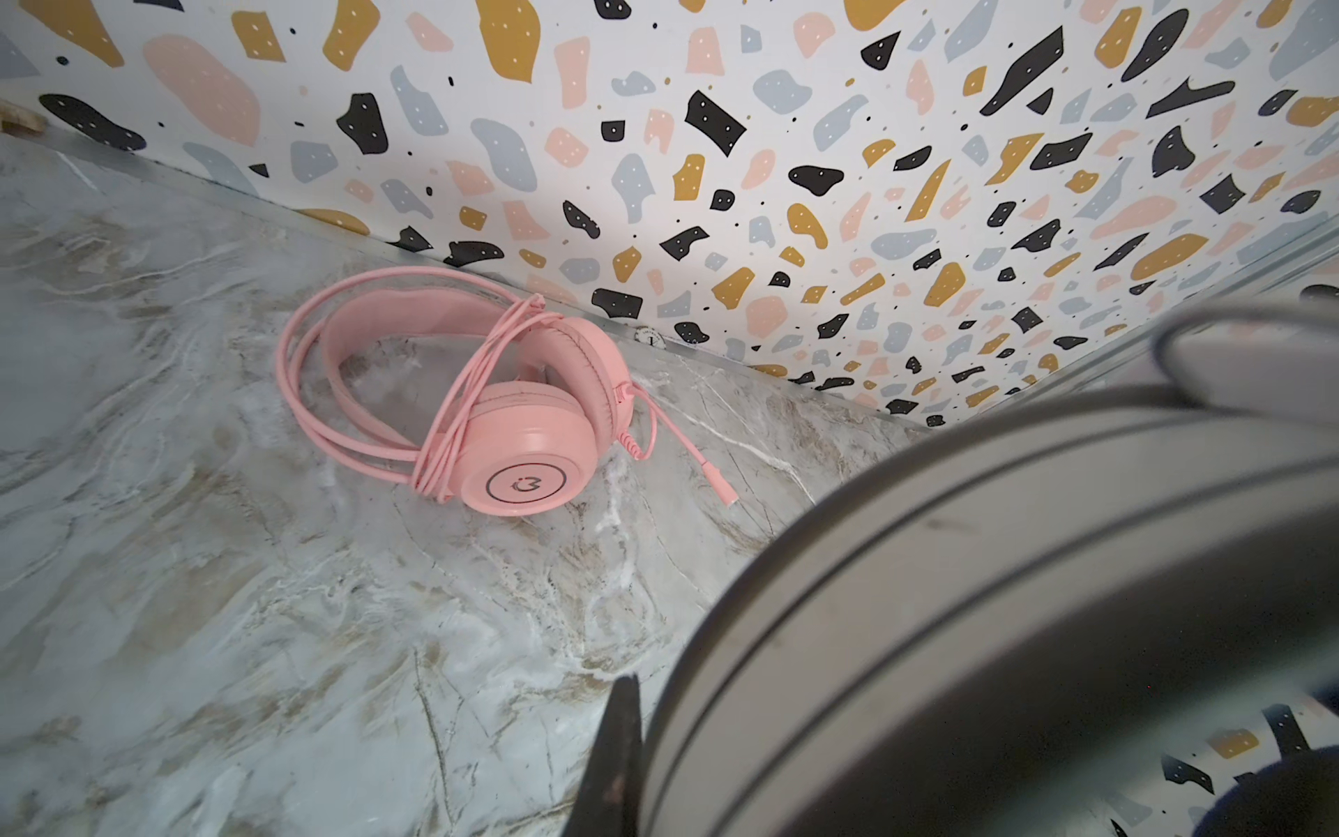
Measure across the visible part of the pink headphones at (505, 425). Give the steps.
True size ≈ 14.5 cm
Opposite edges: (480, 510), (543, 304)
Apparent size = √((543 - 480)² + (510 - 304)²) = 215 px
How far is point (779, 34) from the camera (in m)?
0.328
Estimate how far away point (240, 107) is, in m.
0.327
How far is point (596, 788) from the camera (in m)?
0.067
